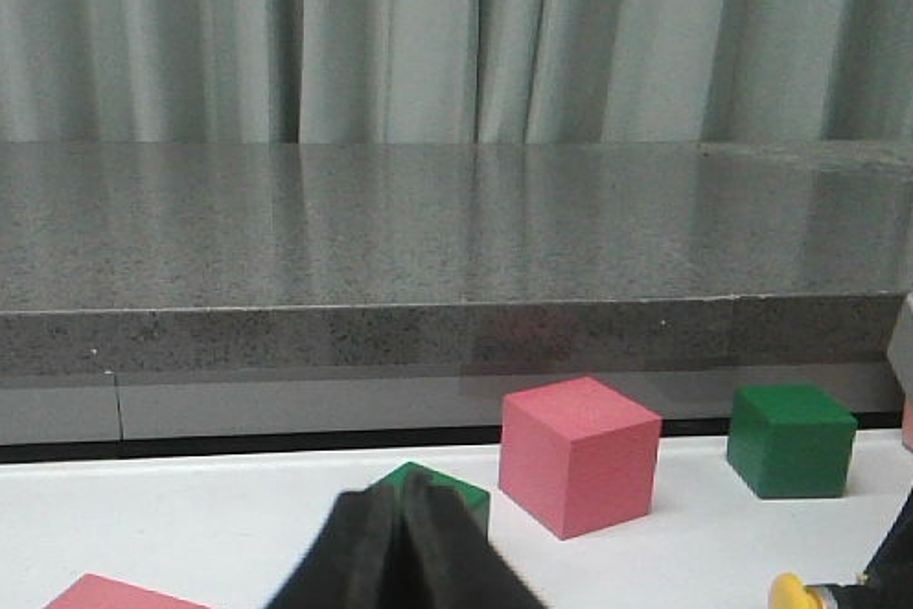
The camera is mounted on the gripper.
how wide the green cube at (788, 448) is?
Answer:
It's about 2.6 inches across.
